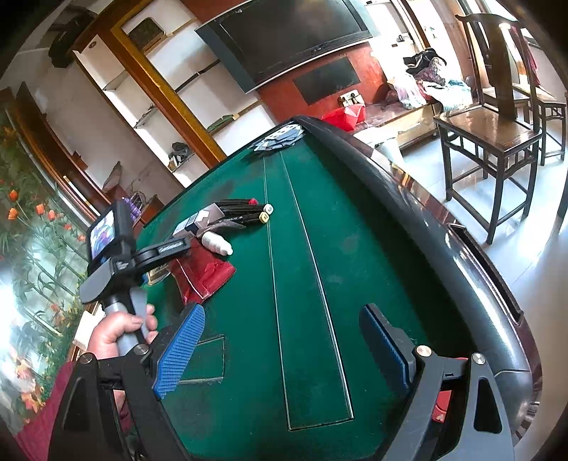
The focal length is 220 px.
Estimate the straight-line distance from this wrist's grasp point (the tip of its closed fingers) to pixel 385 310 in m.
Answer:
0.075

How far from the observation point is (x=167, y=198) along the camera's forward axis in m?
1.818

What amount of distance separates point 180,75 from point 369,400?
6.255ft

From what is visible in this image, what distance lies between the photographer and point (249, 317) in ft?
0.674

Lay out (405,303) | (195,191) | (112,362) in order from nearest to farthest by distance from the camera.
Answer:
(112,362) → (405,303) → (195,191)

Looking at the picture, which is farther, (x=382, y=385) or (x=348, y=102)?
(x=348, y=102)

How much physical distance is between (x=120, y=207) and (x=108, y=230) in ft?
0.102

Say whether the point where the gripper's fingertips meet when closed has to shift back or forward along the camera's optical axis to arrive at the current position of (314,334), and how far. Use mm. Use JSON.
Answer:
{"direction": "forward", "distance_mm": 29}

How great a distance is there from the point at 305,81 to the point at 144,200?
171.6 centimetres

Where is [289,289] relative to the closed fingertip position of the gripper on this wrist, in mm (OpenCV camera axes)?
(8, 5, 73)

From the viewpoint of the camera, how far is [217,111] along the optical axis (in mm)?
1415

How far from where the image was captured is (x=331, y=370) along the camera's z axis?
5.17 inches

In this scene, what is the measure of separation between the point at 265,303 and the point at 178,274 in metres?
0.171

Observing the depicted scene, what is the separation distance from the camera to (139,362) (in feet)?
0.203

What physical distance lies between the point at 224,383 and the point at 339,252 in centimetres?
16.3

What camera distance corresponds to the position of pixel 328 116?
131.4 centimetres

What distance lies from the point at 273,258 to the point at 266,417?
0.164 meters

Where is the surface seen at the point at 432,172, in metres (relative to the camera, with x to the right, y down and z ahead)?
(0.988, -0.470, 1.106)

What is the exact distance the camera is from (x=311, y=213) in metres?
0.260

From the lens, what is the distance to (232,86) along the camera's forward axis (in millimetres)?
1295

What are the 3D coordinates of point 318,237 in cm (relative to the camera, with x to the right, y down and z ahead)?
(4.0, -0.8, 22.6)

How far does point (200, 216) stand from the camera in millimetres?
376

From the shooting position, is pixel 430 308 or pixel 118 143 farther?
pixel 118 143

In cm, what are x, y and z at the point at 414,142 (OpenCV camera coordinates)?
(101.0, -78.0, 128.6)

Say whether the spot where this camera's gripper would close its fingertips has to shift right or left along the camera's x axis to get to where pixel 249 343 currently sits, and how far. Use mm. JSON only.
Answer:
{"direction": "left", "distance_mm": 29}

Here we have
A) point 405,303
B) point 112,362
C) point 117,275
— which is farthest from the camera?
point 117,275

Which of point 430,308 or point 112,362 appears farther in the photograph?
point 430,308
